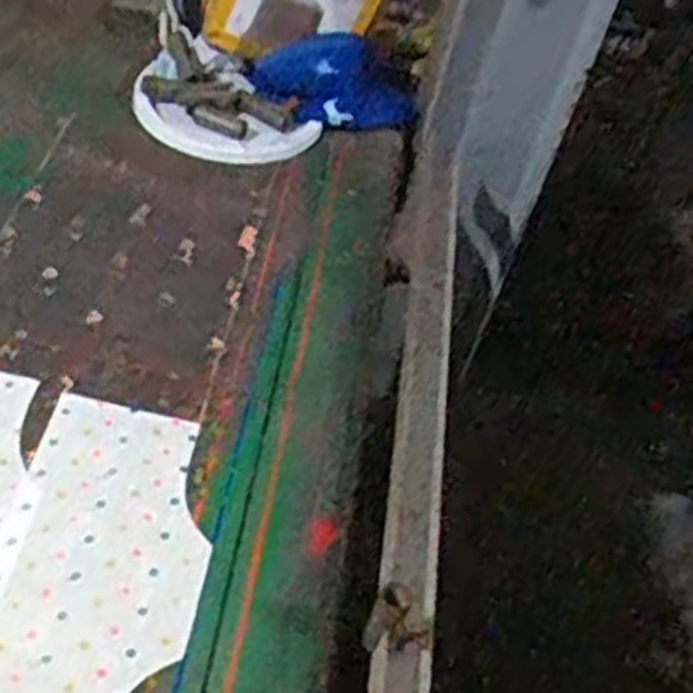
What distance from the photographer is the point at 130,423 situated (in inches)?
28.61

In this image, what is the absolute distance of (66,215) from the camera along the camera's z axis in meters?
0.889

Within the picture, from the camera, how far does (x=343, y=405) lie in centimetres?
78.7

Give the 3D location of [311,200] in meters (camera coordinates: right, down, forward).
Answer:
(-0.036, -0.145, 0.986)

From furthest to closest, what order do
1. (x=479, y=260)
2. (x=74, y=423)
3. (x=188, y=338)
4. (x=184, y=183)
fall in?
(x=479, y=260)
(x=184, y=183)
(x=188, y=338)
(x=74, y=423)

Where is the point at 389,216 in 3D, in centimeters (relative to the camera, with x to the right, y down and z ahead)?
(4.3, -13.2, 102.1)

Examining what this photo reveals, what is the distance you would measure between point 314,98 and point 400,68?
0.430ft

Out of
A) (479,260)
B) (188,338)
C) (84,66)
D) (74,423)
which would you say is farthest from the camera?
(479,260)

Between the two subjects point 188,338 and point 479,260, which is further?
point 479,260

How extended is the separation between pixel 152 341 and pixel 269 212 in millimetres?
207

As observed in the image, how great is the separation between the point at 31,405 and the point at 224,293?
206mm

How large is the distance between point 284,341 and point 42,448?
0.703ft

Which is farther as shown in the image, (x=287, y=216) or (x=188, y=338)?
(x=287, y=216)

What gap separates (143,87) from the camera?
1041mm

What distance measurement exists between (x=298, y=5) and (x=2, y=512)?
2.075 ft

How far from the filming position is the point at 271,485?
0.709 m

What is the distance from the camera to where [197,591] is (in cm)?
64.2

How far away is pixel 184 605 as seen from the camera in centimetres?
63.3

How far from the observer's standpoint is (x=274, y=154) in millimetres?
1009

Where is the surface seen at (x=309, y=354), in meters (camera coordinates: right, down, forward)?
(-0.030, 0.006, 0.805)

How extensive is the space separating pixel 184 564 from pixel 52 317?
25.6cm

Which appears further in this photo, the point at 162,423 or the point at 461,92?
the point at 461,92

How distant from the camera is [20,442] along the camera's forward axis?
69.6cm
